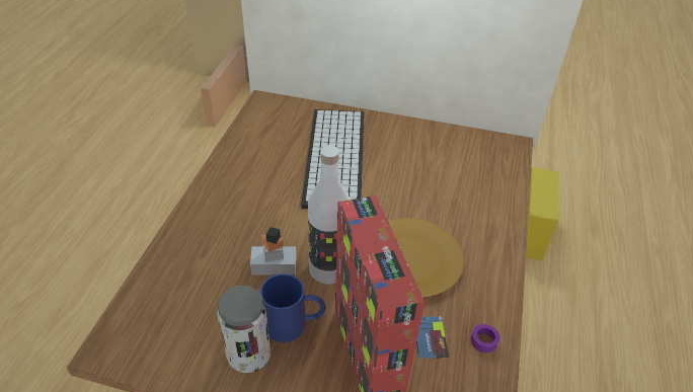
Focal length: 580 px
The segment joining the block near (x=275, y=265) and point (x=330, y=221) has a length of 18 centimetres.
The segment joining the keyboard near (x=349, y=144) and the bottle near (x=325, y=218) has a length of 45 centimetres.
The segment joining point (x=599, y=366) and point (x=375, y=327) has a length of 161 centimetres.
